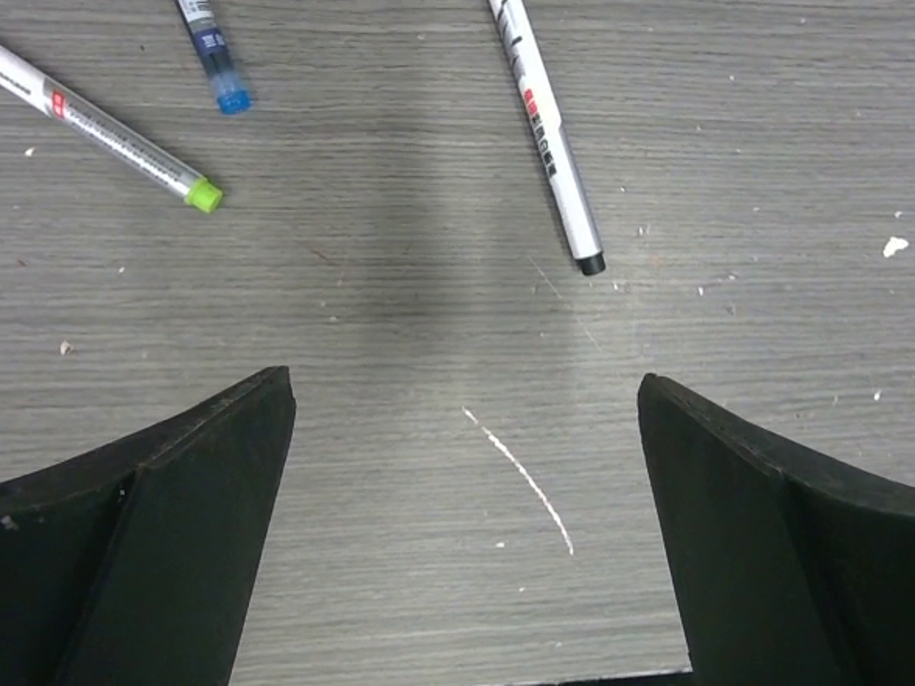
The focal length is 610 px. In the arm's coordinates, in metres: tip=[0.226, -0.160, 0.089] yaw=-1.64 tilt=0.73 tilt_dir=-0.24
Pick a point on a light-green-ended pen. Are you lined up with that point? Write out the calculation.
Light-green-ended pen: pixel (0, 64)
Going straight down, the gripper lands at: (434, 328)
Error right in the image ≈ -0.132 m
Error up in the image ≈ 0.084 m
Image right, in the arm's axes = (cos(yaw), sin(yaw)) = (cos(-1.64), sin(-1.64)) = (-0.069, -0.998)
Image up, in the arm's axes = (-sin(yaw), cos(yaw)) = (0.998, -0.069)
Move = error right · image right + error up · image up = -0.132 · (-0.069, -0.998) + 0.084 · (0.998, -0.069) = (0.093, 0.126) m
Target = tip + move = (0.226, -0.160) + (0.093, 0.126) = (0.319, -0.034) m
Distance to move = √(0.093² + 0.126²) = 0.157 m
Lined up (within 0.02 m)? 0.157 ≥ 0.02, so no
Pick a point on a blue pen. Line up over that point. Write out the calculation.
Blue pen: pixel (201, 36)
Going straight down, the gripper lands at: (434, 328)
Error right in the image ≈ -0.074 m
Error up in the image ≈ 0.095 m
Image right, in the arm's axes = (cos(yaw), sin(yaw)) = (cos(-1.64), sin(-1.64)) = (-0.069, -0.998)
Image up, in the arm's axes = (-sin(yaw), cos(yaw)) = (0.998, -0.069)
Move = error right · image right + error up · image up = -0.074 · (-0.069, -0.998) + 0.095 · (0.998, -0.069) = (0.100, 0.067) m
Target = tip + move = (0.226, -0.160) + (0.100, 0.067) = (0.326, -0.093) m
Distance to move = √(0.100² + 0.067²) = 0.120 m
Already lined up (within 0.02 m)? 0.120 ≥ 0.02, so no
